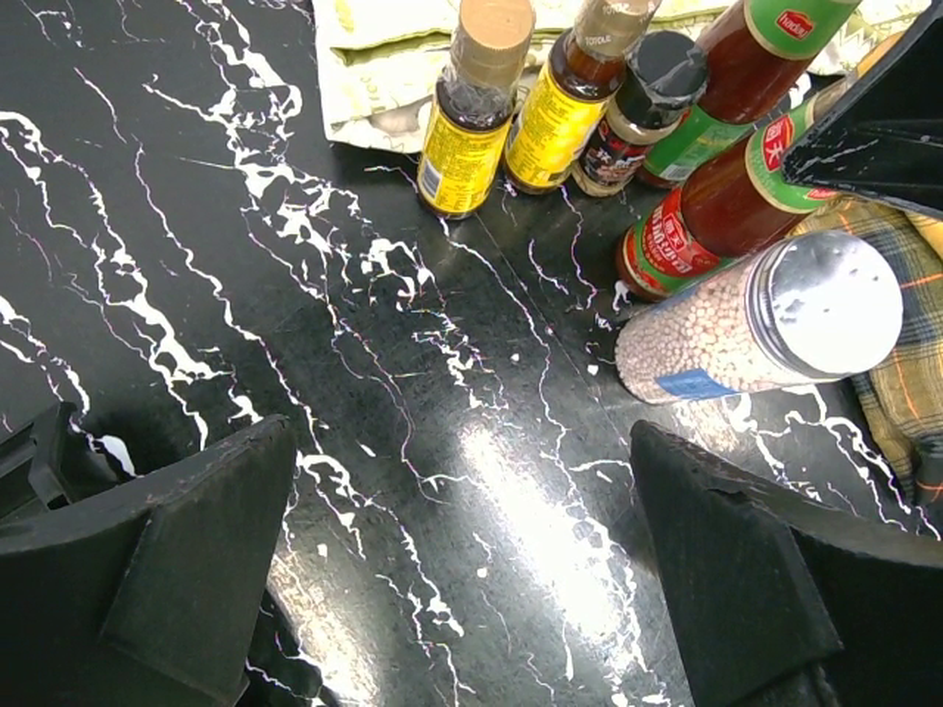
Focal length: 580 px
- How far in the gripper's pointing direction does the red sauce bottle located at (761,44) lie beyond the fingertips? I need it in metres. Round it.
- Roughly 0.19 metres ahead of the tips.
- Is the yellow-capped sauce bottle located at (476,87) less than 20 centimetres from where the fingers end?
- Yes
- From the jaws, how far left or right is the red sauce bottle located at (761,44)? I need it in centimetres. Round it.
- 13 centimetres to the right or so.
